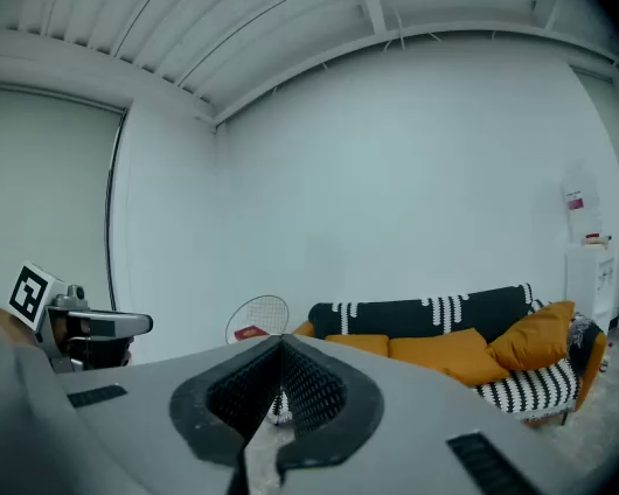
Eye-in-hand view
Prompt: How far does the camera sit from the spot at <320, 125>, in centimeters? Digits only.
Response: 127.6

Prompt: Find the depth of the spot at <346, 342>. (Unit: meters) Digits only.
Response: 0.930

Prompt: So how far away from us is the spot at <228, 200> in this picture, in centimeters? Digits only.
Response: 167.0

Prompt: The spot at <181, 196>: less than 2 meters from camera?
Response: Yes

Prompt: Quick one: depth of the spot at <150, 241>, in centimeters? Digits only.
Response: 101.5

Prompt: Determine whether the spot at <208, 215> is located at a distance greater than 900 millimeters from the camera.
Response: Yes

